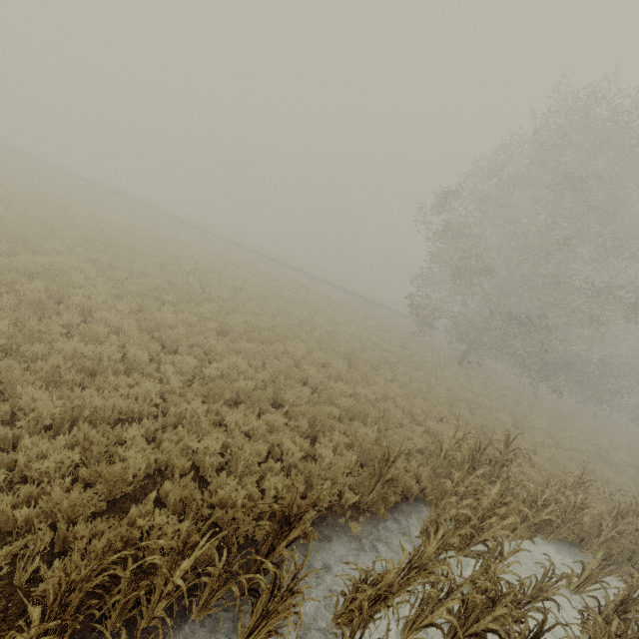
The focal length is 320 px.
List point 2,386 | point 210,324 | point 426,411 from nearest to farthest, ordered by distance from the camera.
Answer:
point 2,386 < point 210,324 < point 426,411

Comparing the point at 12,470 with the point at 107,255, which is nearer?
the point at 12,470

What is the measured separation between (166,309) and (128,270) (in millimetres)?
3625

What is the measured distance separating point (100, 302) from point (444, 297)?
27.5 meters

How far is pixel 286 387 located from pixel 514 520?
574 cm

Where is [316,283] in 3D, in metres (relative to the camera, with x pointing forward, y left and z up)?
(34.06, 0.37, 3.89)

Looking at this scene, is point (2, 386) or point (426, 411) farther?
point (426, 411)

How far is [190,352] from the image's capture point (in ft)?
29.0

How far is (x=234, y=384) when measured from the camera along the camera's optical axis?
7.89 meters

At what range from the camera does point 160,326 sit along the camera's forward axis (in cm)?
925

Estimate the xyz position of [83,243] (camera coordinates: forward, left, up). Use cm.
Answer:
(1382, 1021, 330)

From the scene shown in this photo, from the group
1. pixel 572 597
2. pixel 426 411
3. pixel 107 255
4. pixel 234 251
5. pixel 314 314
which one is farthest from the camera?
pixel 234 251

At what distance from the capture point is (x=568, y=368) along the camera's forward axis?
2034 cm

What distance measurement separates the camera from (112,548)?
3656 mm

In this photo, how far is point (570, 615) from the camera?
6.48 meters

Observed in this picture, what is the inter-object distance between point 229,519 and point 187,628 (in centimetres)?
126

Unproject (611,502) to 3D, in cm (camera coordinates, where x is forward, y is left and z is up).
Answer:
(1108, -1013, -635)

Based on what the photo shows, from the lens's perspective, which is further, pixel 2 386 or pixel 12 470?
pixel 2 386

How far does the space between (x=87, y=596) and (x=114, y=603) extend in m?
0.29

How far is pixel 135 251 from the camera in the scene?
15742 millimetres

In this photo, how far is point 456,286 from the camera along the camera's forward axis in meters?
21.1

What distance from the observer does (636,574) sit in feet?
20.0

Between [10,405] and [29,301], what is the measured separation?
411 cm
